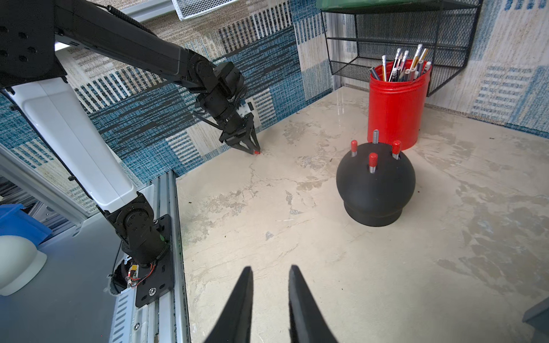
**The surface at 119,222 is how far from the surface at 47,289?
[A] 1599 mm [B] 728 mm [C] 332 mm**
[C]

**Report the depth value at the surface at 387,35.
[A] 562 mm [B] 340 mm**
[A]

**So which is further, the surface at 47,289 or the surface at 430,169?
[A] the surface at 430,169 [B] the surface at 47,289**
[B]

